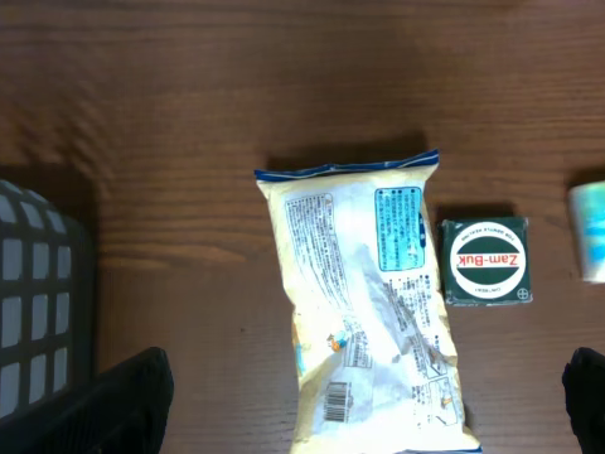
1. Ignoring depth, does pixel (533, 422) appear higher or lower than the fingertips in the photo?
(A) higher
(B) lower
B
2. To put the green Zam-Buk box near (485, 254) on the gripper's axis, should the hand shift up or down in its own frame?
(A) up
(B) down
B
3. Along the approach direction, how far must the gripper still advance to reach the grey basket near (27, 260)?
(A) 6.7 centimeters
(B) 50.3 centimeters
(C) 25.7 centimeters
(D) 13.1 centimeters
D
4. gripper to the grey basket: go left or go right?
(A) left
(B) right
A
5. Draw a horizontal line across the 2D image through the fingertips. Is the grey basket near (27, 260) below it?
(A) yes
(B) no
B
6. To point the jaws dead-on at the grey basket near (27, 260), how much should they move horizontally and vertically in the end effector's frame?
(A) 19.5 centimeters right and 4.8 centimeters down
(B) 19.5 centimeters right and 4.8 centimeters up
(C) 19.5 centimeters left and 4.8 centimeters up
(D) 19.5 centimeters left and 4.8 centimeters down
D
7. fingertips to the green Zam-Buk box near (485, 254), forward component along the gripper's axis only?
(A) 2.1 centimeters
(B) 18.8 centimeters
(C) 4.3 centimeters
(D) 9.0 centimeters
B
